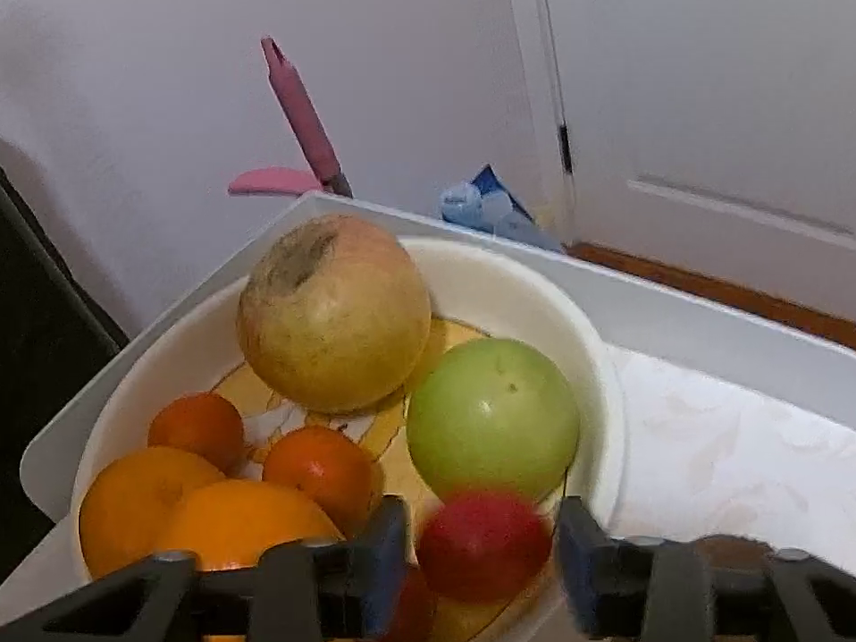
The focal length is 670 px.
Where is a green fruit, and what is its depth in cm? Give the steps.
Pixel: (494, 419)
Edges: (407, 416), (579, 423)
Size in pixels = √((579 − 407)² + (423 − 416)²) = 172 px
Physical size ≈ 5.2 cm
Distance from the camera = focal length × physical size ÷ size in pixels = 670 × 5.2 ÷ 172 = 20.3 cm
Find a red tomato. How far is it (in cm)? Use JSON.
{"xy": [490, 540], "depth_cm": 15.3}
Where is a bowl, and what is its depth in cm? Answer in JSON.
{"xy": [479, 290], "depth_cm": 26.9}
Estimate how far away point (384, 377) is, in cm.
23.4
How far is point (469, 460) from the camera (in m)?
0.193
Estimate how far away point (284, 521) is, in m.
0.154
